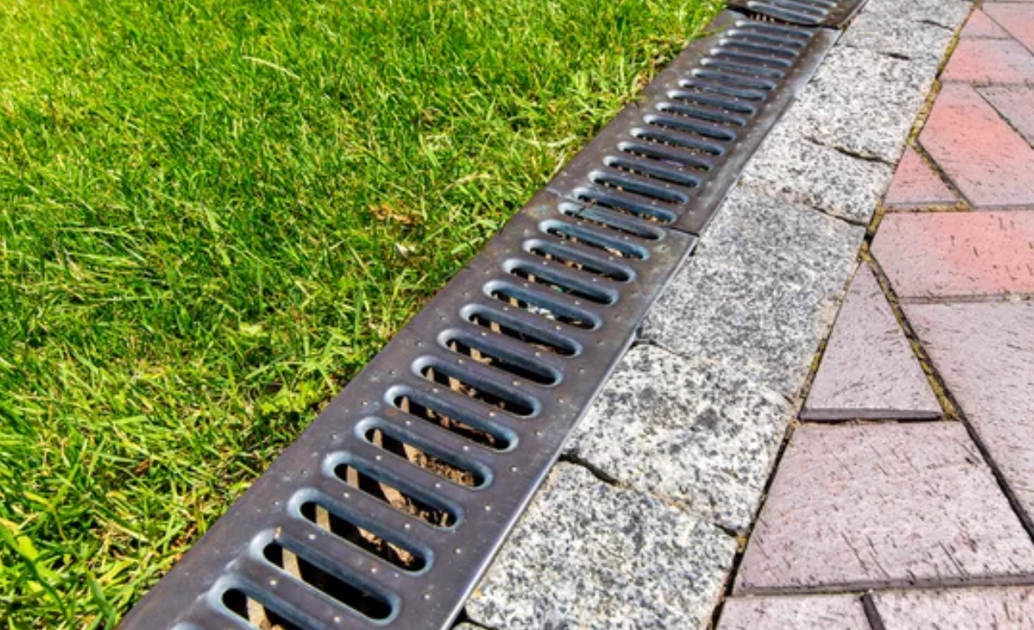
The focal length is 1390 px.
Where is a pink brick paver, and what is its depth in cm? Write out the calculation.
Pixel: (868, 364)
Endpoints: (858, 269), (875, 417)
Apparent span = √((875 − 858)² + (417 − 269)²) = 149 px
Real span ≈ 9.4 cm
Distance from the camera = focal length × real span / apparent span = 1390 × 9.4 / 149 = 87.7 cm
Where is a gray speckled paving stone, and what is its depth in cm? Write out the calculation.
Pixel: (759, 290)
Endpoints: (684, 355), (836, 219)
Apparent span = √((836 − 684)² + (355 − 219)²) = 204 px
Real span ≈ 13.6 cm
Distance from the camera = focal length × real span / apparent span = 1390 × 13.6 / 204 = 92.7 cm
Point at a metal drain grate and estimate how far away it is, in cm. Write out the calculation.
Pixel: (695, 123)
Endpoints: (596, 205), (825, 30)
Apparent span = √((825 − 596)² + (205 − 30)²) = 288 px
Real span ≈ 23.6 cm
Distance from the camera = focal length × real span / apparent span = 1390 × 23.6 / 288 = 113.9 cm
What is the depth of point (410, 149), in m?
1.077
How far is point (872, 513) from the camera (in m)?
0.781
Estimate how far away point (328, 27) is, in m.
1.261
